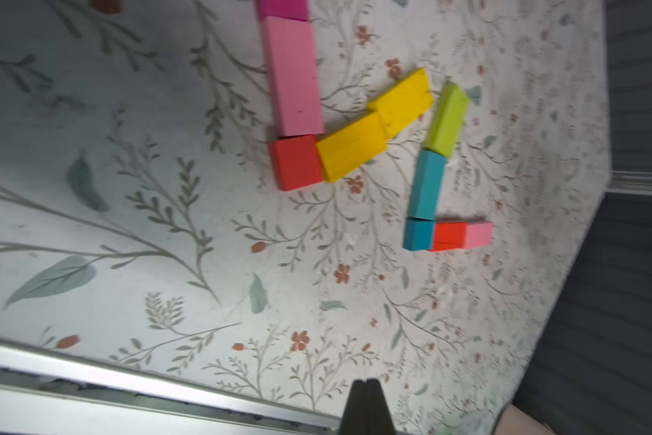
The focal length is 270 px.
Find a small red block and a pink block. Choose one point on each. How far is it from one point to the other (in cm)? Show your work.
Small red block: at (292, 151), depth ≈ 17.5 cm
Pink block: at (287, 35), depth ≈ 15.9 cm
Difference across the image ≈ 5.9 cm
Depth difference = 17.5 - 15.9 = 1.6 cm
Total distance = √(difference across the image² + depth difference²) = √(5.9² + 1.6²) = 6.1 cm
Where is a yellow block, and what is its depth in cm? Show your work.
Location: (407, 101)
Edges: (394, 87), (415, 118)
Size in pixels = √((415 - 394)² + (118 - 87)²) = 37 px
True size ≈ 3.0 cm
Distance from the camera = focal length × true size / size in pixels = 270 × 3.0 / 37 = 21.9 cm
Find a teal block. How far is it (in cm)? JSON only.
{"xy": [431, 162], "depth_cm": 25.6}
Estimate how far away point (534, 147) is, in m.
0.408
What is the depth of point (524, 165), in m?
0.399
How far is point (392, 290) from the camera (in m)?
0.282
